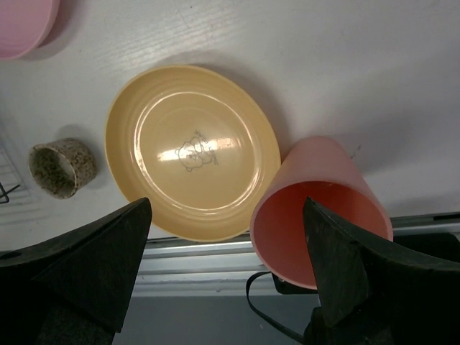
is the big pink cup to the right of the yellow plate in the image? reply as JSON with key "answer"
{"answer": "yes"}
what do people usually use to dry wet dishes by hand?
a tea towel
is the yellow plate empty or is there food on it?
empty
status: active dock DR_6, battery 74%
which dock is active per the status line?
DR_6
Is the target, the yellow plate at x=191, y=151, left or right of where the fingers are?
left
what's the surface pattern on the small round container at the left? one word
speckled
